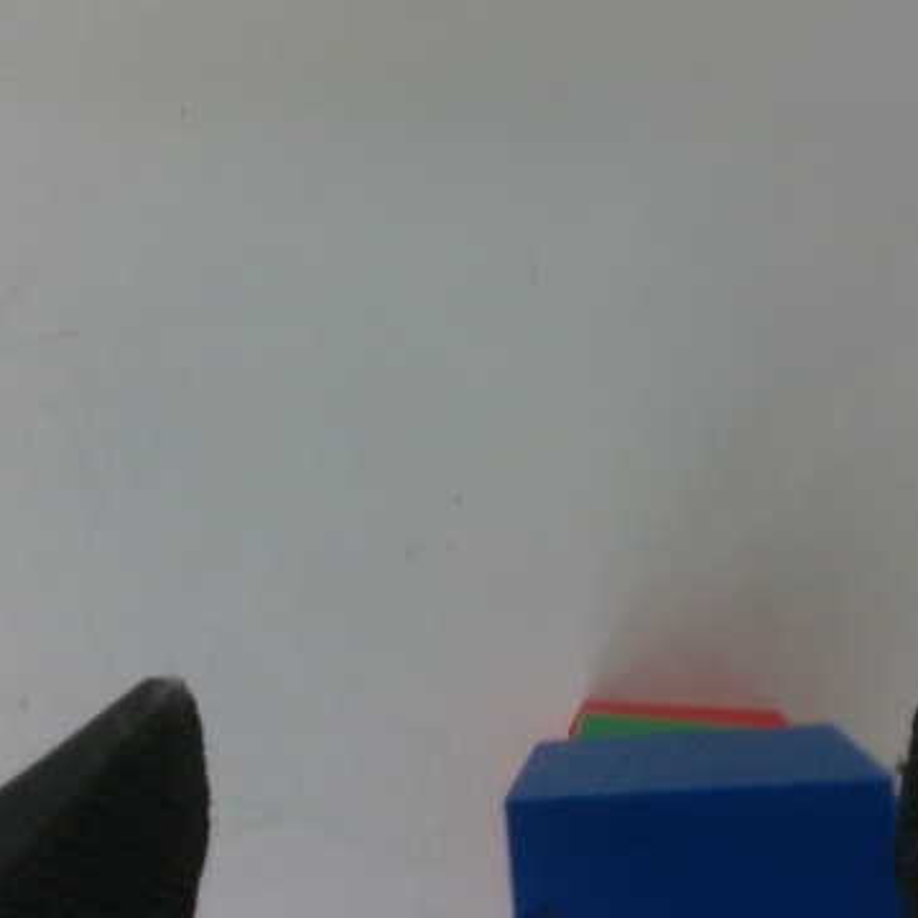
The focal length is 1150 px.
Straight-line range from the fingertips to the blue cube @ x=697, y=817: 5 centimetres.
